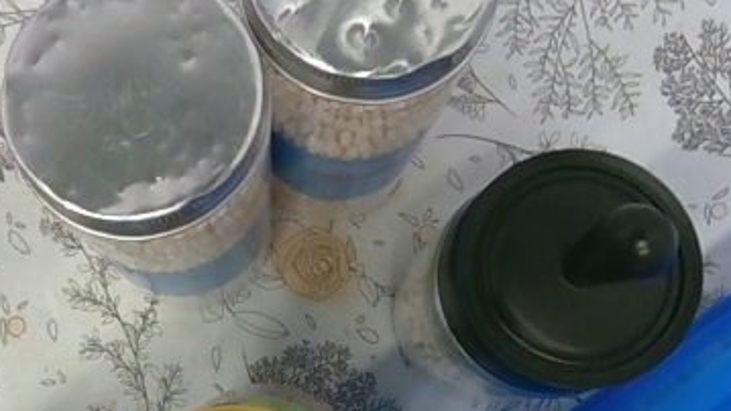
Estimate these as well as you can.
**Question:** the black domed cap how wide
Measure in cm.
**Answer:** 6.4 cm

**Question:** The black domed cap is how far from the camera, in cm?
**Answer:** 21.1 cm

